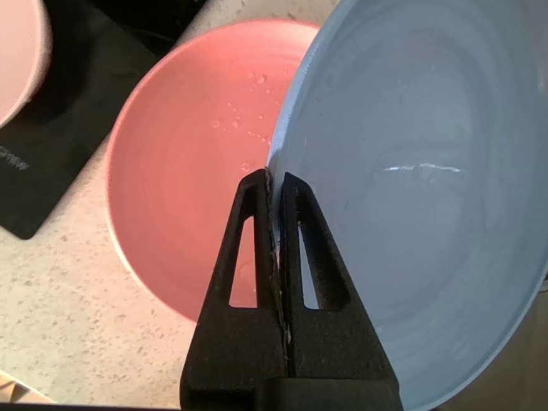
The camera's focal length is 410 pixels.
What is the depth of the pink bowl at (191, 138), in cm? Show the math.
True span ≈ 16.2 cm
Endpoints: (133, 272), (243, 22)
Span in the image = √((243 − 133)² + (272 − 22)²) = 273 px
Distance from the camera = focal length × true span / span in the image = 410 × 16.2 / 273 = 24.3 cm
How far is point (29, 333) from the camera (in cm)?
29.1
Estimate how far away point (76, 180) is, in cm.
26.7
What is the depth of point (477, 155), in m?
0.20
